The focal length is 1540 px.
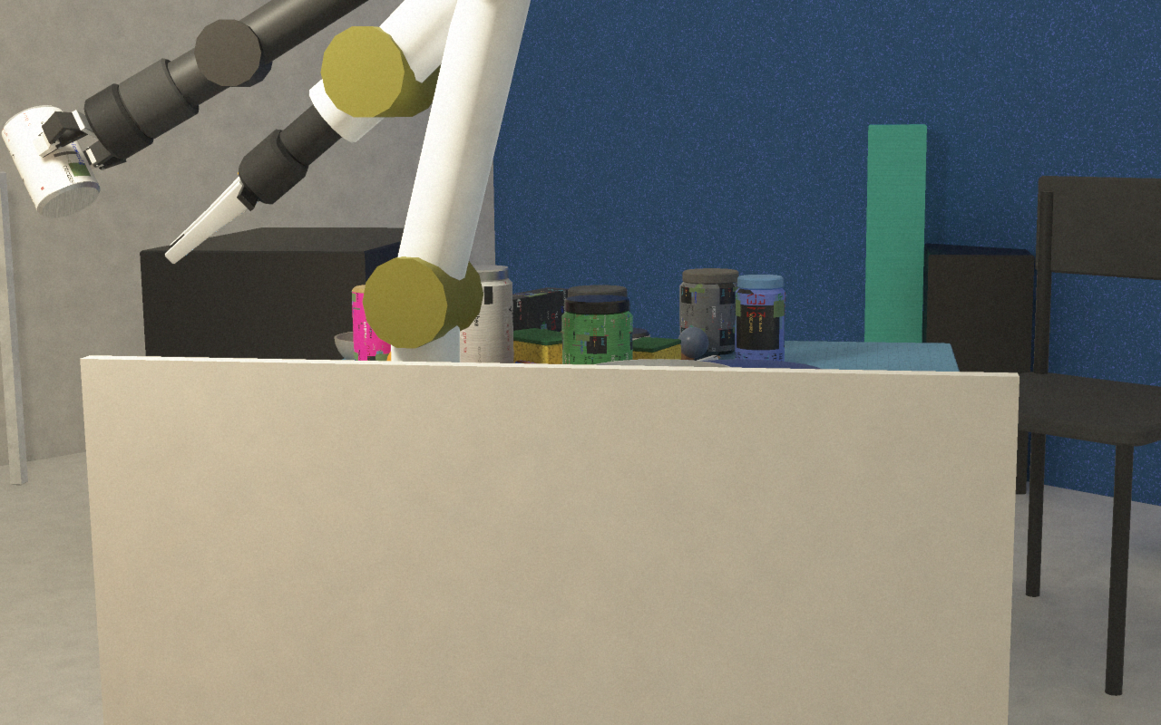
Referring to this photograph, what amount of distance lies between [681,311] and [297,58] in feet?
10.22

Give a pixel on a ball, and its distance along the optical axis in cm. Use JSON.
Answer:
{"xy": [693, 342], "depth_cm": 210.0}

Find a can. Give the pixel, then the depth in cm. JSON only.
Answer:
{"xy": [53, 173], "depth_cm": 172.2}

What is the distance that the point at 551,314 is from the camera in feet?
7.26

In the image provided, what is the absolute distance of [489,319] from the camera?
195.2cm

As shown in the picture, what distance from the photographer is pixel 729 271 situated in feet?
7.07

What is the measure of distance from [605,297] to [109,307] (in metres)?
3.15

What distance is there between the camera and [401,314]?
1524 millimetres

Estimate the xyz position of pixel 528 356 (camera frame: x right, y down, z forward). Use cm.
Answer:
(-6.9, -0.8, 205.1)

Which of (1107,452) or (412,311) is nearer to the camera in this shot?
(412,311)

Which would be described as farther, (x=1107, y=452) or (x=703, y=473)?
(x=1107, y=452)

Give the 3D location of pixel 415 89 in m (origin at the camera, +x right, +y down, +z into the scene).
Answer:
(-0.166, -0.276, 1.557)

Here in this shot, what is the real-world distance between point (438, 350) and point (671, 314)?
11.394ft

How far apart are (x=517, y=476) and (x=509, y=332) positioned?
0.58m

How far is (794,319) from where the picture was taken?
461.7 cm

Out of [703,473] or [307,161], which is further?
[307,161]

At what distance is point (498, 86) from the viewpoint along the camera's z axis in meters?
1.49

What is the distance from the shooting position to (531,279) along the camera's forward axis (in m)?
5.48

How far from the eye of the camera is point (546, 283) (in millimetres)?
5417
